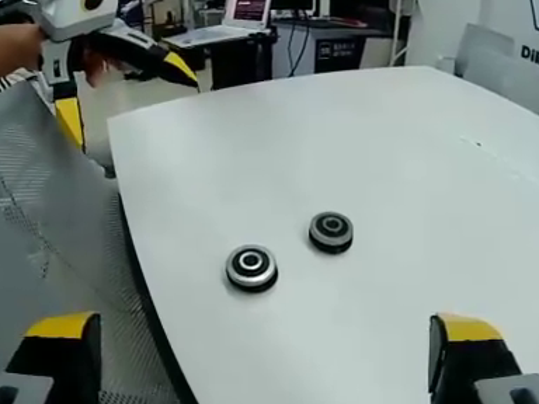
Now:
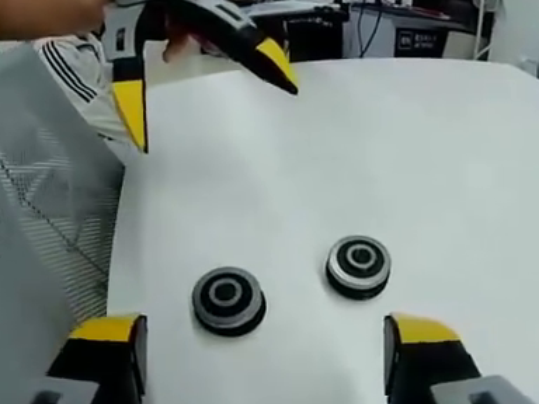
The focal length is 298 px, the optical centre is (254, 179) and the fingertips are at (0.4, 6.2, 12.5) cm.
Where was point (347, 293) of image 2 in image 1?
[326, 249]
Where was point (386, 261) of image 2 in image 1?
[349, 226]
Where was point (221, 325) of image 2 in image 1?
[251, 284]
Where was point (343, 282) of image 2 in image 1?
[323, 242]
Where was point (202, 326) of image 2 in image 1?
[235, 286]
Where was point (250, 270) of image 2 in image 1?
[255, 246]
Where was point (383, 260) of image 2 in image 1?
[347, 225]
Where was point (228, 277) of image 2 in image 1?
[249, 251]
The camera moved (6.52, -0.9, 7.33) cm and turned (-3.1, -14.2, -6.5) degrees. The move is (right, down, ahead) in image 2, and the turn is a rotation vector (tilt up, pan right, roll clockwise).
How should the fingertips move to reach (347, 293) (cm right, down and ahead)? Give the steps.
Same point in image 1: (326, 249)
Lens distortion: too large to triangulate
Depth ≈ 17.0 cm
Right of the camera ≈ 5.8 cm
Down from the camera ≈ 7.2 cm
From the fingertips = (right, down, depth) - fingertips = (5.8, 7.2, 17.0) - (0.4, 6.2, 12.5) = (5.4, 1.0, 4.5) cm
Between the fingers? no
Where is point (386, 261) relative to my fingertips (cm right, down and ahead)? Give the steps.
Same point in image 1: (349, 226)
Lens distortion: too large to triangulate
Depth ≈ 17.1 cm
Right of the camera ≈ 8.4 cm
Down from the camera ≈ 5.2 cm
From the fingertips = (right, down, depth) - fingertips = (8.4, 5.2, 17.1) - (0.4, 6.2, 12.5) = (8.0, -1.0, 4.6) cm
Between the fingers? no
